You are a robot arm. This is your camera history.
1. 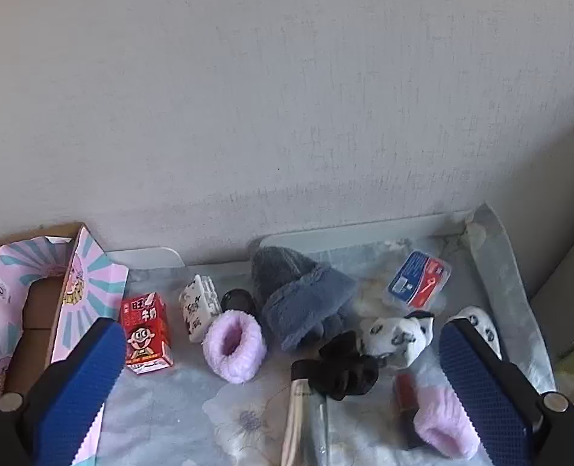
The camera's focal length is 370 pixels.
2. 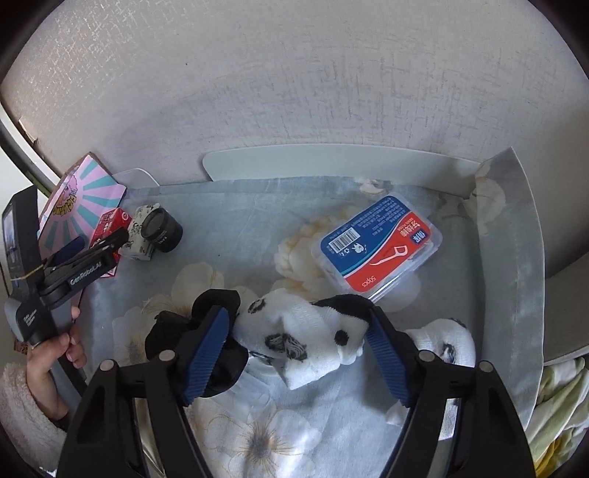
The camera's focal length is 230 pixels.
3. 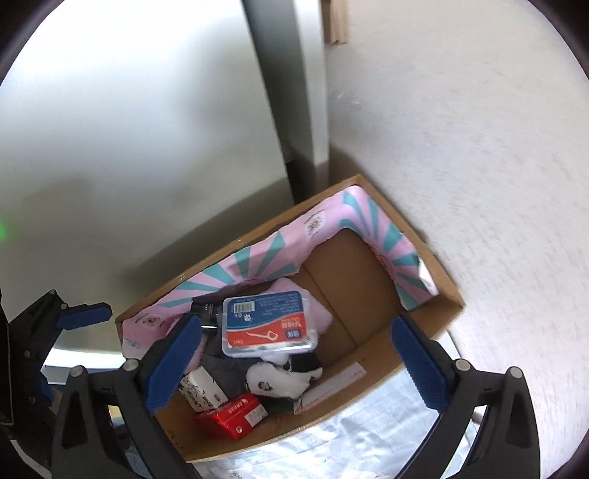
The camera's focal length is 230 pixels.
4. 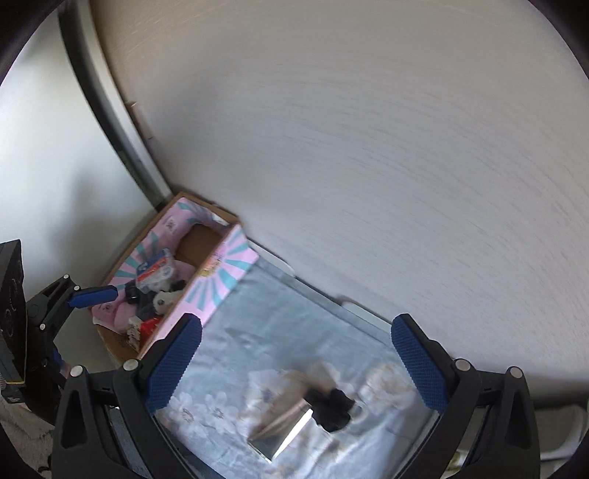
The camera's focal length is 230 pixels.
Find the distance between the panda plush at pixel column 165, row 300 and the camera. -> 0.341 meters from the camera.
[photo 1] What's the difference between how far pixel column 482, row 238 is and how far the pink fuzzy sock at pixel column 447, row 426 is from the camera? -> Roughly 0.116 meters.
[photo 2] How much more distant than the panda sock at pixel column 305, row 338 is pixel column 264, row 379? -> 0.038 meters.
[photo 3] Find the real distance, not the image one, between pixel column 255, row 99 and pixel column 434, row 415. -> Looks like 0.453 meters.
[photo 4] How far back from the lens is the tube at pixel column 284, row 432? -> I'd estimate 0.283 meters.
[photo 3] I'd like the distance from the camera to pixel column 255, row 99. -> Its depth is about 0.185 meters.
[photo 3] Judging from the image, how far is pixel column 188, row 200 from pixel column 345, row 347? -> Roughly 0.260 meters.
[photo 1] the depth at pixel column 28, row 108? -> Maybe 0.271 meters.
